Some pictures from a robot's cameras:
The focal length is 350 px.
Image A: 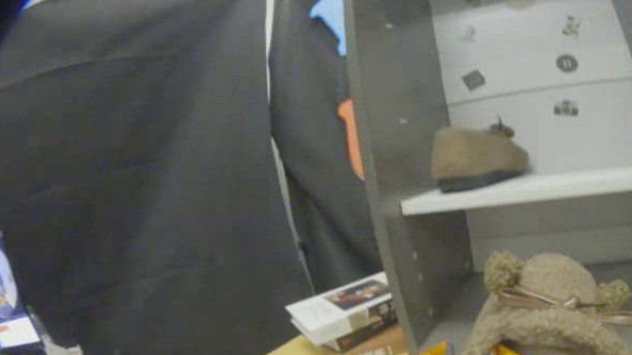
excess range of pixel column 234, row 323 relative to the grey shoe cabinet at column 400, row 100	56 cm.
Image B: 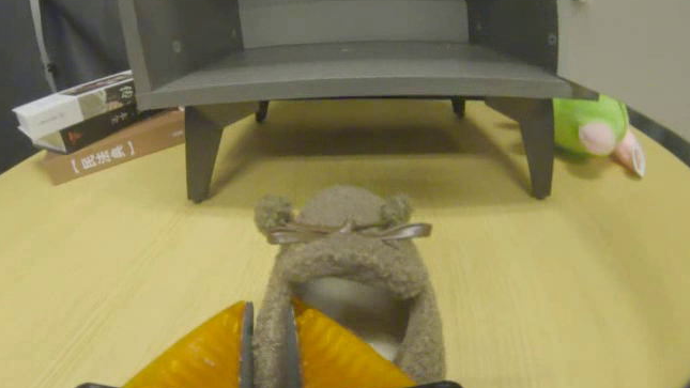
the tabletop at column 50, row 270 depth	21 cm.
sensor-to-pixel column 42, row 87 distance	63 cm.
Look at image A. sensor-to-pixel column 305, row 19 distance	119 cm.
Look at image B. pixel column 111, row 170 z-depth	38 cm.
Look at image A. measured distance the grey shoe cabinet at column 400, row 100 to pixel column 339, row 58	69 cm.
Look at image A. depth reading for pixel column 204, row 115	112 cm.
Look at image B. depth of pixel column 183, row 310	20 cm.
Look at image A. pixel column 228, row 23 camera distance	121 cm.
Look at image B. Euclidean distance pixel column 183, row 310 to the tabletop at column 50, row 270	14 cm.
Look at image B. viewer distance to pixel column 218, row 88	21 cm.
